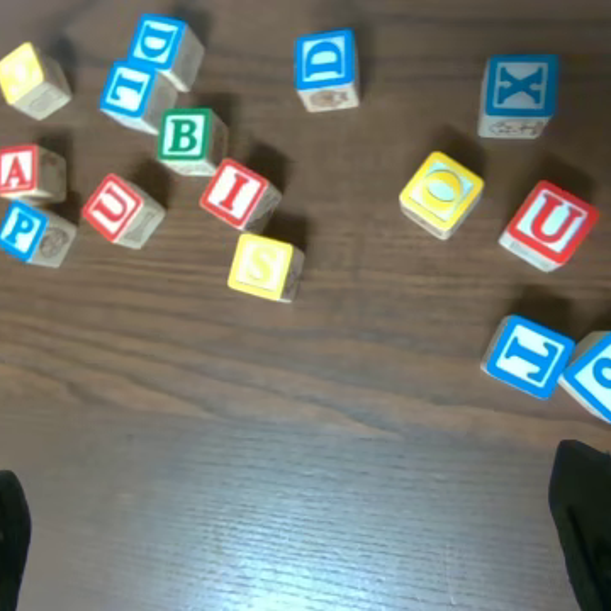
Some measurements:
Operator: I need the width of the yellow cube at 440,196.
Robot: Close to 3.2 cm.
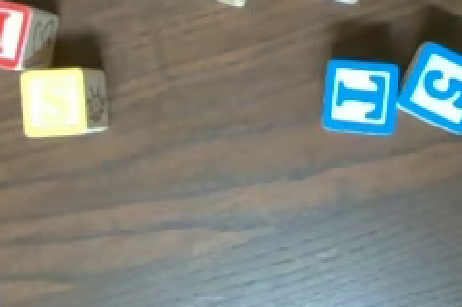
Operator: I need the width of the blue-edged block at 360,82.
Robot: Close to 2.9 cm.
